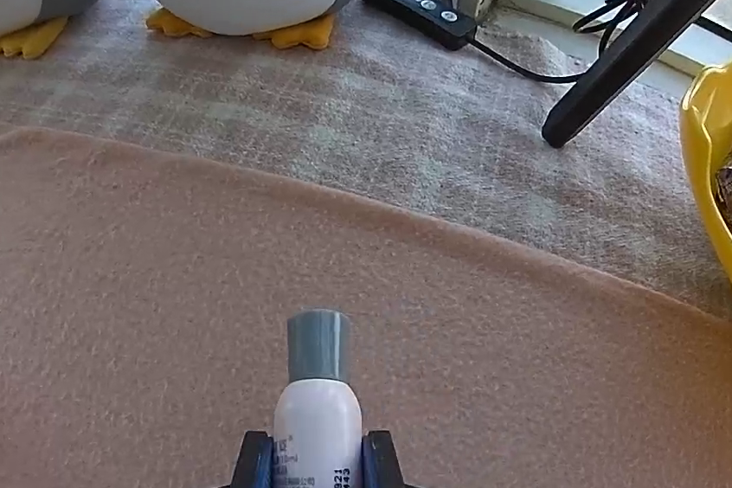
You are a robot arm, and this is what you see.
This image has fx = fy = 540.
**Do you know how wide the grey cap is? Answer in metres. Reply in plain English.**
Maybe 0.014 m.

